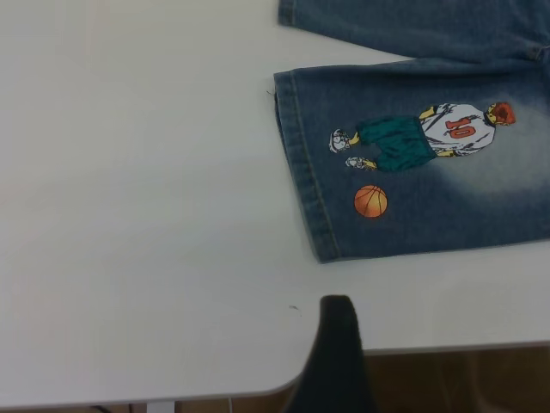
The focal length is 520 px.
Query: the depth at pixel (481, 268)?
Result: ~39.9 centimetres
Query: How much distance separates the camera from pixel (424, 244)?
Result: ~41.0 centimetres
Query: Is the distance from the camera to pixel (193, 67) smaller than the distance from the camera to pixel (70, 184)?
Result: No
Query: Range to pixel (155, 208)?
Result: ~42.8 centimetres
